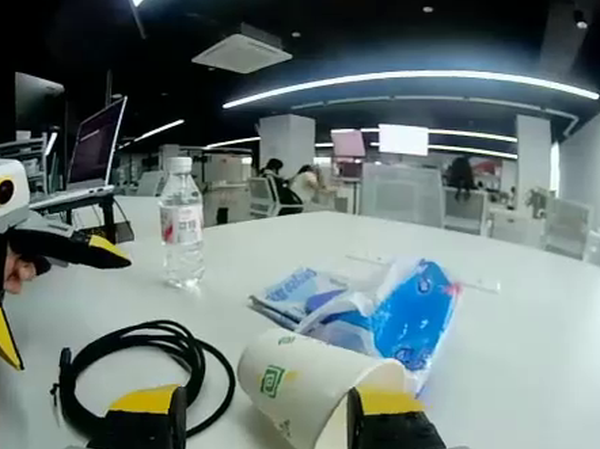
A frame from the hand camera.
So which is further, the white paper cup or the bottle?
A) the bottle
B) the white paper cup
A)
Width across the bottle, please.
A) 0.057 m
B) 0.031 m
C) 0.104 m
A)
Distance from the laptop at pixel (x=94, y=148) to the bottle at pixel (x=182, y=242)?
A) 0.891 m
B) 0.368 m
C) 1.386 m
D) 0.573 m
D)
From this vantage point, how far off is the laptop?
A) 0.338 m
B) 1.354 m
C) 2.710 m
D) 0.677 m
D)
